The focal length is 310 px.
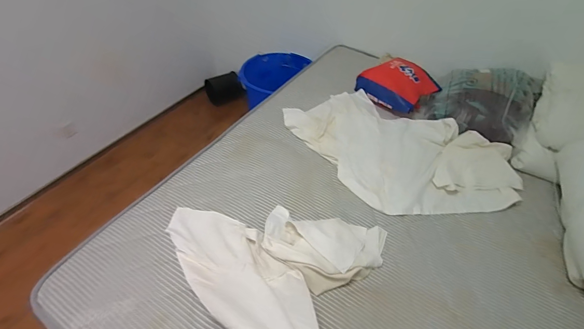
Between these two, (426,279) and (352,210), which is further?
(352,210)

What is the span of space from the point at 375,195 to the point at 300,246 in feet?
1.268

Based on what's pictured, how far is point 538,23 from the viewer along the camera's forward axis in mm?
1668

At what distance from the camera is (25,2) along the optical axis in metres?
1.367

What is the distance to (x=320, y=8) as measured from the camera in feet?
7.778

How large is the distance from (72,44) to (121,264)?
135.7 centimetres

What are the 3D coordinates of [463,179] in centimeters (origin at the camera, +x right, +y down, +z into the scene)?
(68.0, 5.8, 122.6)

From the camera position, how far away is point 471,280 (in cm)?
95.7

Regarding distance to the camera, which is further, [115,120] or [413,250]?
[115,120]

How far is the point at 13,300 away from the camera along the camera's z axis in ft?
4.405

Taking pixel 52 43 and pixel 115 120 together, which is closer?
pixel 52 43

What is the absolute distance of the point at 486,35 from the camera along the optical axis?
1.913 metres

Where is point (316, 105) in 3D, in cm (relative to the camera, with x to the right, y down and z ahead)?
(11.1, -27.4, 143.0)

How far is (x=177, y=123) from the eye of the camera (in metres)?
2.133

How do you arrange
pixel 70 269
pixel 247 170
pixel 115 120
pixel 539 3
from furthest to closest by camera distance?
pixel 115 120
pixel 539 3
pixel 247 170
pixel 70 269

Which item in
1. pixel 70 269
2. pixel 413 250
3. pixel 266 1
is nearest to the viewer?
pixel 70 269

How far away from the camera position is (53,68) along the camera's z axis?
152.6 cm

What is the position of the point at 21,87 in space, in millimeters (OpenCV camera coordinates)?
(-1214, -345, 1390)

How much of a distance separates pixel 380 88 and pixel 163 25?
1526 millimetres

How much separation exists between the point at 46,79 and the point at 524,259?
6.967ft

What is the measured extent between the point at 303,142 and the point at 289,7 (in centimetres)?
154.7

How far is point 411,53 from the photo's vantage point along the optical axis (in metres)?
2.309

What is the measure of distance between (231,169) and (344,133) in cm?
49.9
